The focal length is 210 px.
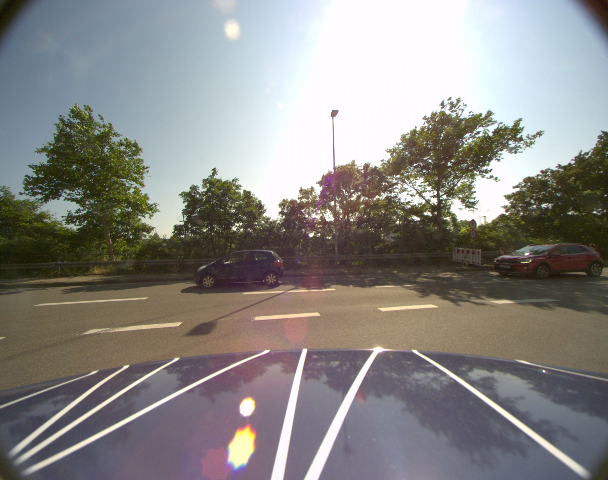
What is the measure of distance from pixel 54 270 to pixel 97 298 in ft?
28.5

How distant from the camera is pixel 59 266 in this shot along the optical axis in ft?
41.0

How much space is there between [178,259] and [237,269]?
7.10 meters

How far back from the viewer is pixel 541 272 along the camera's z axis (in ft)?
31.2

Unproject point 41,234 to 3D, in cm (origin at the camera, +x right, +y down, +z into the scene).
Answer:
(-1844, -57, 1491)

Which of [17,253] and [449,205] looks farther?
[449,205]

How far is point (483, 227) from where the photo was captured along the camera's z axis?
16.2 metres

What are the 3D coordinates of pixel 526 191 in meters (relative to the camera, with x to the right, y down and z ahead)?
(22.36, -5.18, 21.58)

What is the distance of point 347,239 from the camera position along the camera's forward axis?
15.0 m

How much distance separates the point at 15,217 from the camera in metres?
13.5

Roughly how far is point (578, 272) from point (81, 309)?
61.7 feet

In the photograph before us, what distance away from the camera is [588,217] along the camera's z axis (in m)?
20.1

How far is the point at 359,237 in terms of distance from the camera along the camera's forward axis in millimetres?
15098

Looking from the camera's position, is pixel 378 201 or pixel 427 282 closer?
pixel 427 282

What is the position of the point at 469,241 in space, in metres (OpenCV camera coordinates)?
(12.25, -0.10, 15.94)

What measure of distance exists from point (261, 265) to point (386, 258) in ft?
31.7

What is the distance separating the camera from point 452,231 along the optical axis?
17366 mm

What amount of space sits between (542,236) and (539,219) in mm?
1478

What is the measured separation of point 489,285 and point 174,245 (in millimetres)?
16860

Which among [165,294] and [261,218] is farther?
[261,218]

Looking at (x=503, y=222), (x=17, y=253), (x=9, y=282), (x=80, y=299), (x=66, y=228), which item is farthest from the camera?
(x=503, y=222)

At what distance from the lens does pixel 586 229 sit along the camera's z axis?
18.0 m

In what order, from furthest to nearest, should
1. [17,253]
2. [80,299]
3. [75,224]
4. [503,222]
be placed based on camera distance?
[503,222], [75,224], [17,253], [80,299]
